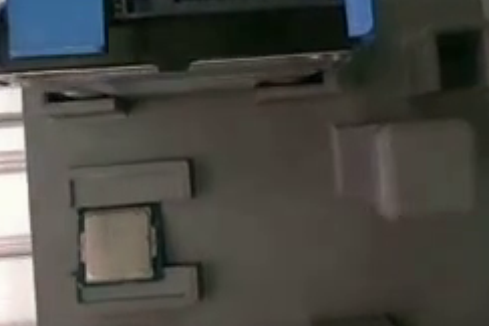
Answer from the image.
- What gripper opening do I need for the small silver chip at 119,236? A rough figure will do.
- 34 millimeters.
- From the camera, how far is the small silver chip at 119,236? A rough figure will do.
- 358 millimeters.
